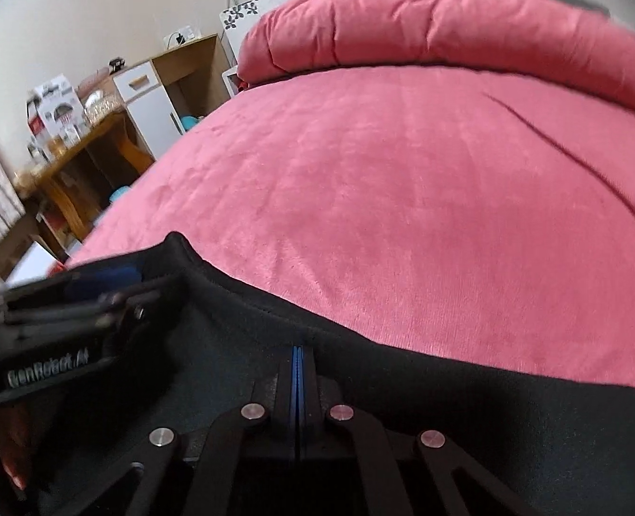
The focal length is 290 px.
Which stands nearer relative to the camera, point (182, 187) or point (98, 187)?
point (182, 187)

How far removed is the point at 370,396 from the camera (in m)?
0.099

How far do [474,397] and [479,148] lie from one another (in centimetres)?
20.0

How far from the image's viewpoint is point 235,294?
132 millimetres

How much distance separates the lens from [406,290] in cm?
13.4

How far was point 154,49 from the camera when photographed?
4.863 feet

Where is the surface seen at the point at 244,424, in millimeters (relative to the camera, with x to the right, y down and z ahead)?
(-18, 43, 65)

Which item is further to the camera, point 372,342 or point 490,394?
point 372,342

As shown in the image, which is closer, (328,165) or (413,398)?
(413,398)

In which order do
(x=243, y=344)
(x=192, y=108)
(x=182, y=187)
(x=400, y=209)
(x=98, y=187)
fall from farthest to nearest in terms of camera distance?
(x=192, y=108) → (x=98, y=187) → (x=182, y=187) → (x=400, y=209) → (x=243, y=344)

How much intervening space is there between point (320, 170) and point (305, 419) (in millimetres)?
192

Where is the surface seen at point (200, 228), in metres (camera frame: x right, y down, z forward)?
(-0.090, -0.024, 0.214)

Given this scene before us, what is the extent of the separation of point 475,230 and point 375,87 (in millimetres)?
315

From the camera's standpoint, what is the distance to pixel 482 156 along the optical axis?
0.195 meters

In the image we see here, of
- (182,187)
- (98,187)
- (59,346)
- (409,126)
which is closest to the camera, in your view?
(59,346)

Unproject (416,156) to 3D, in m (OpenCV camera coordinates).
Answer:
(0.079, -0.081, 0.212)

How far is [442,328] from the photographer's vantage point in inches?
4.54

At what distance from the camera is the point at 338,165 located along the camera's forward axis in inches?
8.88

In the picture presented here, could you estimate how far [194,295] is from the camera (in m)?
0.144

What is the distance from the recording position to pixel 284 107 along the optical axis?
14.86 inches

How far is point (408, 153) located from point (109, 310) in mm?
226

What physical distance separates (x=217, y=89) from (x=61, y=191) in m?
1.452

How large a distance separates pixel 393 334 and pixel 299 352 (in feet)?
0.138
